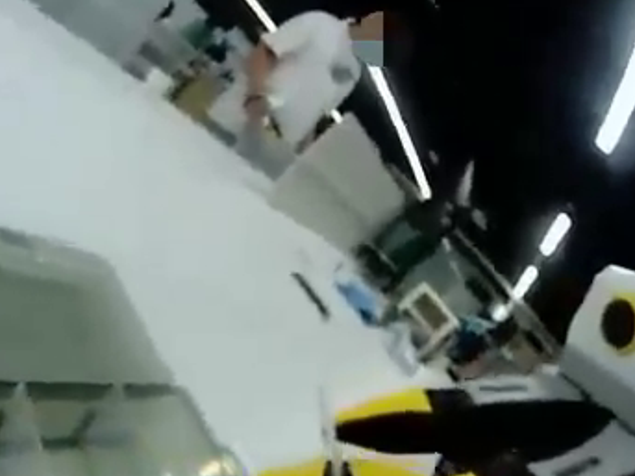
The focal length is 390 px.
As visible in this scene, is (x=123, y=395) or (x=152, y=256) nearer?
(x=123, y=395)

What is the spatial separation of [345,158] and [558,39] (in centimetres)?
241.4

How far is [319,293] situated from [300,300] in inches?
5.91

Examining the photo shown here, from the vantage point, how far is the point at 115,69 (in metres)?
0.880

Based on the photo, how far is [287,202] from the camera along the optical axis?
124.3 cm

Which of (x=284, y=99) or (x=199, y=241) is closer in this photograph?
(x=199, y=241)

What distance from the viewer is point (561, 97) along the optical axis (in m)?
2.755

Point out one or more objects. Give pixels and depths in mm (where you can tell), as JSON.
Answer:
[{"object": "guide box", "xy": [39, 415], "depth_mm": 135}, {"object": "divider", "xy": [328, 434]}]

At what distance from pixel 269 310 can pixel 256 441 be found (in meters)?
0.260

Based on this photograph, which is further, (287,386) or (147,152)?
(147,152)

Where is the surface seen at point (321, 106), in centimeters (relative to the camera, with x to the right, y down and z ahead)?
(1.2, -56.1, 161.3)

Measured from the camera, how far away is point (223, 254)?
562 millimetres

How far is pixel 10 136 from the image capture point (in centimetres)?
29.8

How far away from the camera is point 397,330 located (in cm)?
108.9

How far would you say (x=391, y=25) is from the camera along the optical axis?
5.073 ft

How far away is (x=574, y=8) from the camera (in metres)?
1.951

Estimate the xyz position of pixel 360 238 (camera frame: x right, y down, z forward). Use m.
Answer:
(0.187, -0.002, 1.733)

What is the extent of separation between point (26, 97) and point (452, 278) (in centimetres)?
539.9
